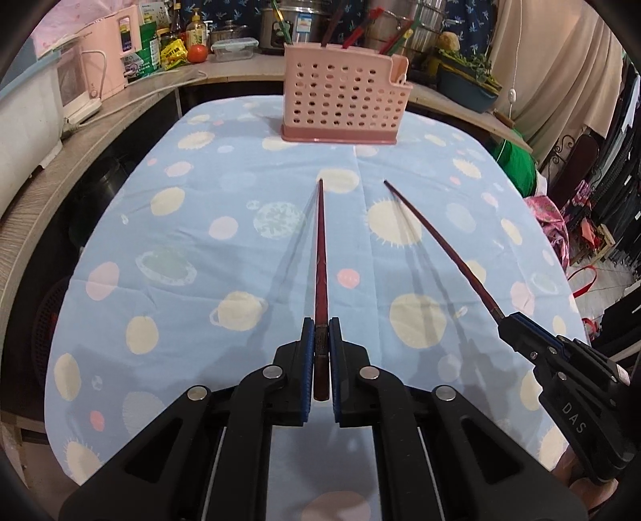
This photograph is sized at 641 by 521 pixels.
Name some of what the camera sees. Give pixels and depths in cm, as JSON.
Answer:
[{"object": "bench", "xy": [200, 249], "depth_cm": 20.8}, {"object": "pink perforated utensil basket", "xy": [343, 100], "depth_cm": 28.2}]

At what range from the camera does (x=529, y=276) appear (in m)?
0.23

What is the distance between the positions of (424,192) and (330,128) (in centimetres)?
15.9

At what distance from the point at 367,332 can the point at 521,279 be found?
218mm

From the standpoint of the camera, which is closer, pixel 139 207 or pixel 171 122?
pixel 139 207

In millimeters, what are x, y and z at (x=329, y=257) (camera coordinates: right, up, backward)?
(7, 2, -218)

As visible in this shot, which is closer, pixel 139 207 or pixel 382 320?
pixel 382 320

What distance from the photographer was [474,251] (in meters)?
0.24

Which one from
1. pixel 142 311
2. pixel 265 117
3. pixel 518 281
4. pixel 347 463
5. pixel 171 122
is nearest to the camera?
pixel 347 463

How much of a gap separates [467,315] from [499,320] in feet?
0.20

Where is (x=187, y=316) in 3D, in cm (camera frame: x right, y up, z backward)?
(-10.6, -4.5, -17.1)

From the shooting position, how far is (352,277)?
20.9 centimetres

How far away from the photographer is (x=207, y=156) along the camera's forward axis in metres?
0.29

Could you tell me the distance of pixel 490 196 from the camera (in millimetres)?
317

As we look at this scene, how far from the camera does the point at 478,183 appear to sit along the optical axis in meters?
0.33

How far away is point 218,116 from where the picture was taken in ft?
1.22

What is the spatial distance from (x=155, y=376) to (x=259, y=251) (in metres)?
0.14

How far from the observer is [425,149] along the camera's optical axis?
1.193 feet
